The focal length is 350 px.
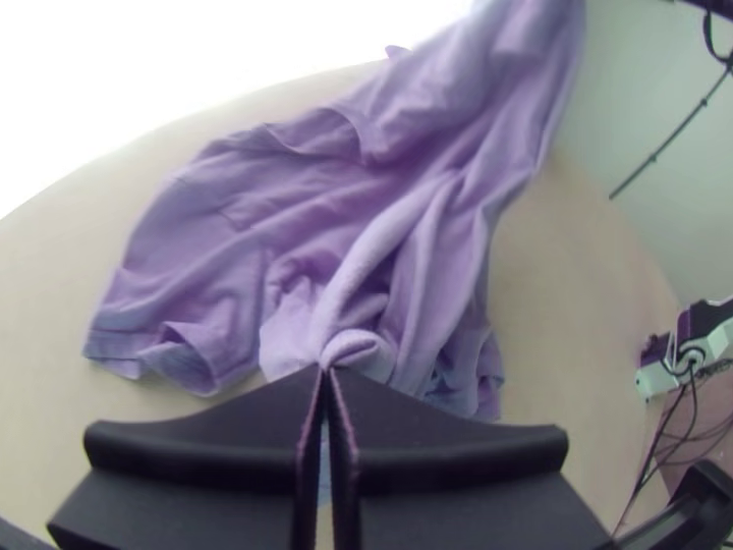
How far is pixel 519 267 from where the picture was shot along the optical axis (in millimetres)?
388

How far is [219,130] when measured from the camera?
0.36m

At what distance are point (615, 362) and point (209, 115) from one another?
2.005 ft

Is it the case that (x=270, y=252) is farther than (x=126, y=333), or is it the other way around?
(x=270, y=252)

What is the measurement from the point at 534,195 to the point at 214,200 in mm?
427

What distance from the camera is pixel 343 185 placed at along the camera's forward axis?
0.34m

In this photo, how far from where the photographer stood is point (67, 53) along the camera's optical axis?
0.28 meters

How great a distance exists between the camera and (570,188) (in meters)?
0.52

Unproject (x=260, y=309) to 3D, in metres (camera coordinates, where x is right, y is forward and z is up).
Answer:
(-0.085, 0.272, -0.027)

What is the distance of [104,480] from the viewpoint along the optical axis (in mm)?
32

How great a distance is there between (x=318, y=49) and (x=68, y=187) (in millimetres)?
444

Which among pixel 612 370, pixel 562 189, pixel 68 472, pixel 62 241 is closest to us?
pixel 68 472

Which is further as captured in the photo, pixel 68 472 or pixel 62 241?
pixel 62 241

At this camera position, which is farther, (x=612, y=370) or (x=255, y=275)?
(x=612, y=370)

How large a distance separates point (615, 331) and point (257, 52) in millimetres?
679

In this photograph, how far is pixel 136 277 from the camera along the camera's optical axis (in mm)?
254

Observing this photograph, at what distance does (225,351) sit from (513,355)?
272mm

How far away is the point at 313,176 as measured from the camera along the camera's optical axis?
344mm

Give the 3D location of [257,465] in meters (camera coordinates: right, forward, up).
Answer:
(-0.012, 0.036, -0.023)

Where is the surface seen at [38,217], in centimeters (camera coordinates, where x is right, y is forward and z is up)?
(-34.2, 24.5, 6.5)

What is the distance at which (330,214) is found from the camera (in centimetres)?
32.3

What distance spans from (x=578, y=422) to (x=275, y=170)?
43.1 centimetres

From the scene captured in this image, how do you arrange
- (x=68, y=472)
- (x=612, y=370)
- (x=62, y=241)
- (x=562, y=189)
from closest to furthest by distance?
1. (x=68, y=472)
2. (x=62, y=241)
3. (x=612, y=370)
4. (x=562, y=189)
